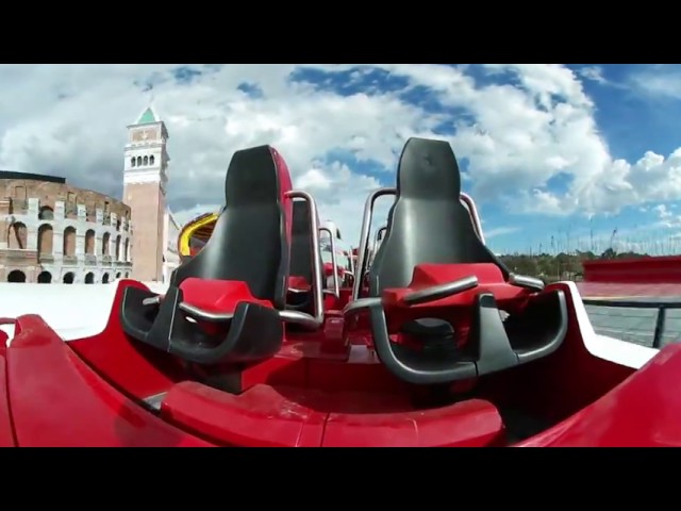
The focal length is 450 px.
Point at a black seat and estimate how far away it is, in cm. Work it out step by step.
Location: (449, 243)
Edge pixels: (402, 151), (492, 371)
Size in pixels = sqrt((492 - 402)^2 + (371 - 151)^2) = 238 px
True size: about 117.3 cm
Depth = focal length * true size / size in pixels = 450 * 117.3 / 238 = 221.8 cm
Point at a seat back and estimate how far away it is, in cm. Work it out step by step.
Location: (249, 229)
Edge pixels: (238, 278), (268, 146)
Size in pixels = sqrt((268 - 238)^2 + (278 - 146)^2) = 135 px
True size: about 72.0 cm
Depth = focal length * true size / size in pixels = 450 * 72.0 / 135 = 240.0 cm
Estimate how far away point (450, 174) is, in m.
2.404
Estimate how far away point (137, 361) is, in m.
1.908
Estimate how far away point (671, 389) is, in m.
1.157
